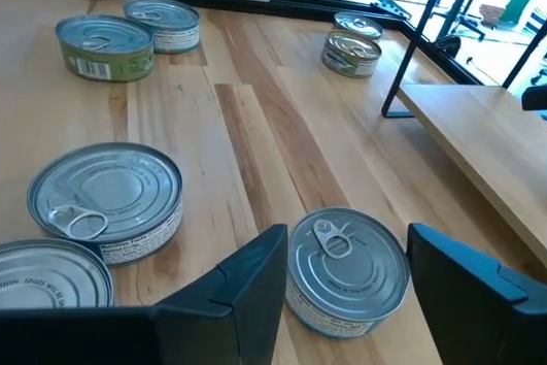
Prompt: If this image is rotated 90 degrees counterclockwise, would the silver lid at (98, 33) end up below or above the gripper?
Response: below

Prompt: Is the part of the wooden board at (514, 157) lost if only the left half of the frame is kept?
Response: yes

